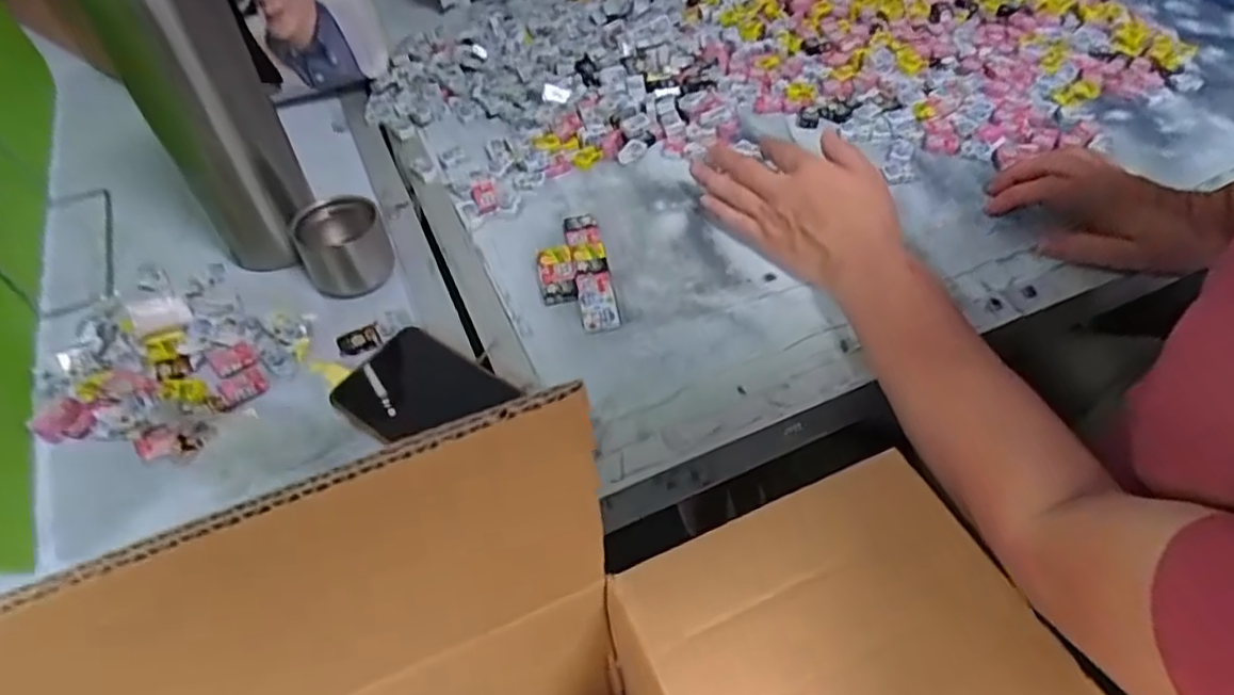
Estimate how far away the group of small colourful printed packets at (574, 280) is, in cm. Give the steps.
Opposite edges: (566, 217), (593, 333)
Actual size: about 9.0 cm
Apparent size = sqrt((593 - 566)^2 + (333 - 217)^2) = 119 px
Focal length: about 690 px
Depth = focal length * actual size / apparent size = 690 * 9.0 / 119 = 52.2 cm
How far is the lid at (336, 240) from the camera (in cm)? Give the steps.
Opposite edges: (325, 199), (361, 296)
Actual size: about 7.7 cm
Apparent size = sqrt((361 - 325)^2 + (296 - 199)^2) = 103 px
Depth = focal length * actual size / apparent size = 690 * 7.7 / 103 = 51.6 cm
